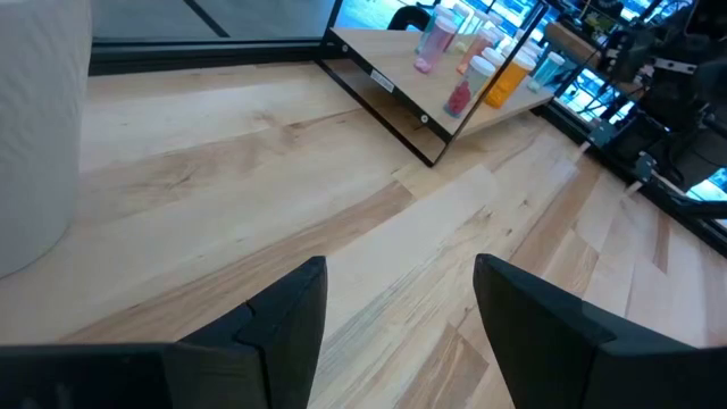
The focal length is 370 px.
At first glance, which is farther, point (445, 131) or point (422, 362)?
point (445, 131)

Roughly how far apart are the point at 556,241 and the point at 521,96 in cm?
26.9

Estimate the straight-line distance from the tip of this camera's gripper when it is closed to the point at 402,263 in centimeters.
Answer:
18.4

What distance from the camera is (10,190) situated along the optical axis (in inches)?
5.60

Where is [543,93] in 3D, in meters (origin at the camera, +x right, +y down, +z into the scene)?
(0.312, -0.203, 0.646)

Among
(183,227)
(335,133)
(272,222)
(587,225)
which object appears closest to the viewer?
(183,227)

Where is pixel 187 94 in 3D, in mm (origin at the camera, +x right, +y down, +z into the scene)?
(-154, -98, 315)

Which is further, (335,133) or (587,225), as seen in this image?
(587,225)

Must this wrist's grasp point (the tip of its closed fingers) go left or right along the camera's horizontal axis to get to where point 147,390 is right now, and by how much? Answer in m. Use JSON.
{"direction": "left", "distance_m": 0.032}

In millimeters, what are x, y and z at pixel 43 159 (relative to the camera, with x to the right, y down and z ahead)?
(-131, -20, 147)

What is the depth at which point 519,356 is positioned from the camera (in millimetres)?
81

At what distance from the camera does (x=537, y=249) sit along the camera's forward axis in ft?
1.26

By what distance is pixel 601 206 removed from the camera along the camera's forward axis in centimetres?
52.6

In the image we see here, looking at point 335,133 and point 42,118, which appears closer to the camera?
point 42,118

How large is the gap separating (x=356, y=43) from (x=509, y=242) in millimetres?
281

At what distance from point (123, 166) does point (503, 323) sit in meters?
0.26

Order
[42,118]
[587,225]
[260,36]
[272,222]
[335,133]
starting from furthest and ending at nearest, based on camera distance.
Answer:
[587,225] > [260,36] > [335,133] > [272,222] > [42,118]

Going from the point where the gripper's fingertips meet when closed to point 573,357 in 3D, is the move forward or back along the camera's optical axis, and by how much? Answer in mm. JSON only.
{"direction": "back", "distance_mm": 46}

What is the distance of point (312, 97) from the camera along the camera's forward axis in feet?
1.30

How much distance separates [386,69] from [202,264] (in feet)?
0.97

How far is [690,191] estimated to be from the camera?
652 mm

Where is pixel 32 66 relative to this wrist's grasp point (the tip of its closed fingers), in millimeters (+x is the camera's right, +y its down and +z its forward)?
(-118, -65, 8)

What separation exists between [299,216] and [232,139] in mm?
90

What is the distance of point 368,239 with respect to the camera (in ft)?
0.96

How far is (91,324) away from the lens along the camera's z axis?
0.582 feet

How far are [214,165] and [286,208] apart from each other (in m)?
0.06

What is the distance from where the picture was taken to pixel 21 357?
1.41 inches
